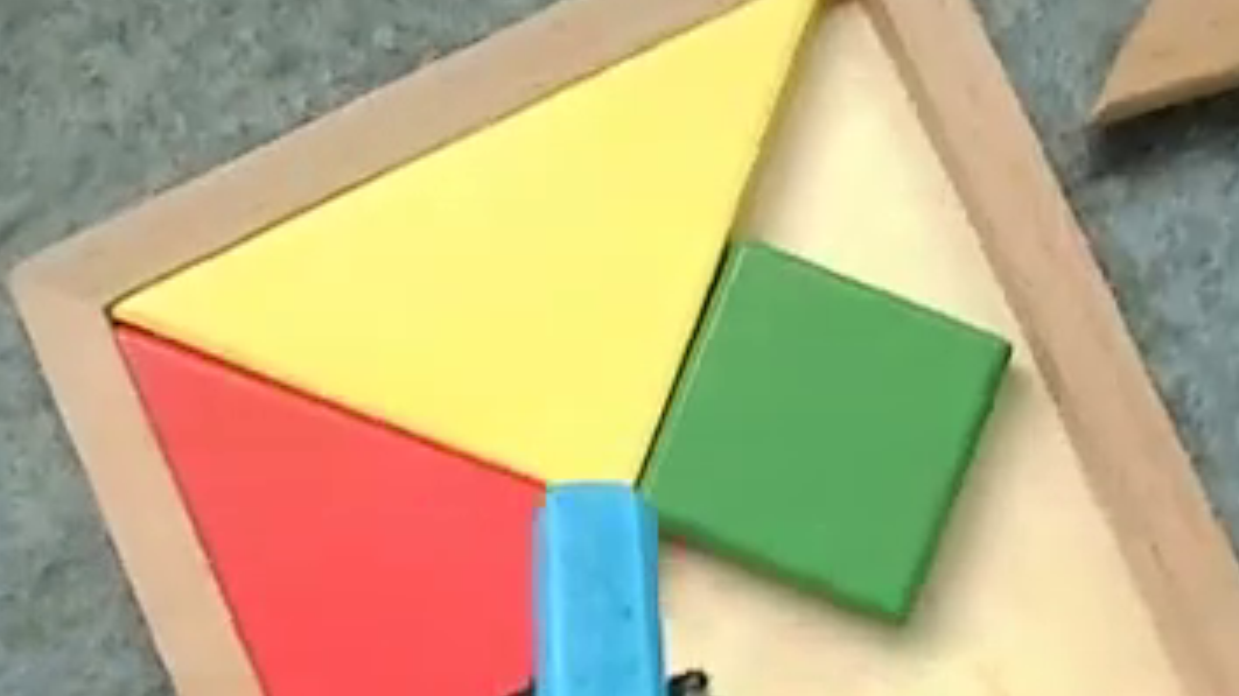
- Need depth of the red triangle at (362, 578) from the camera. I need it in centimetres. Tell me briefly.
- 18.9 cm, roughly.
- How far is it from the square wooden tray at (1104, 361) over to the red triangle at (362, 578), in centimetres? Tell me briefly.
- Around 9.2 cm.
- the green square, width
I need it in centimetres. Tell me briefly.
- Looks like 3.5 cm.
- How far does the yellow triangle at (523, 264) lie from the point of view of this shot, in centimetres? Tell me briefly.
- Estimated at 19.0 cm.
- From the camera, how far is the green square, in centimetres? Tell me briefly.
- Looks like 18.6 cm.
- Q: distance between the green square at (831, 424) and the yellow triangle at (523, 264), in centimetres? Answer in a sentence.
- It comes to 4.2 cm.
